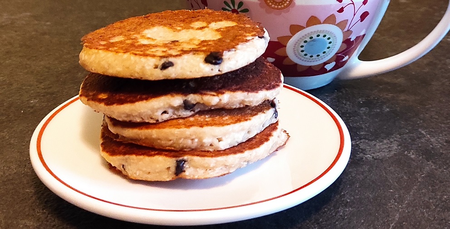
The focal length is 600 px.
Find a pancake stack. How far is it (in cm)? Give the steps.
Location: (183, 94)
Opposite edges: (85, 80), (277, 107)
Apparent span = sqrt((277 - 85)^2 + (107 - 80)^2) = 194 px
True span ≈ 9.6 cm
Depth = focal length * true span / apparent span = 600 * 9.6 / 194 = 29.7 cm
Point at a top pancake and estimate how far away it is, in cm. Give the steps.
Location: (173, 45)
Opposite edges: (80, 54), (267, 38)
Apparent span = sqrt((267 - 80)^2 + (54 - 38)^2) = 188 px
True span ≈ 9.4 cm
Depth = focal length * true span / apparent span = 600 * 9.4 / 188 = 30.0 cm
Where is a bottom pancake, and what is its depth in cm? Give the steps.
Location: (188, 159)
Opposite edges: (107, 161), (284, 143)
Apparent span = sqrt((284 - 107)^2 + (161 - 143)^2) = 178 px
True span ≈ 8.8 cm
Depth = focal length * true span / apparent span = 600 * 8.8 / 178 = 29.7 cm
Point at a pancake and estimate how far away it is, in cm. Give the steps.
Location: (180, 93)
Opposite edges: (82, 102), (282, 84)
Apparent span = sqrt((282 - 82)^2 + (102 - 84)^2) = 201 px
True span ≈ 9.9 cm
Depth = focal length * true span / apparent span = 600 * 9.9 / 201 = 29.6 cm
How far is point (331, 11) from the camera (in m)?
0.365
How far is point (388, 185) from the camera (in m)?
0.309
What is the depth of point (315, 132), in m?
0.338
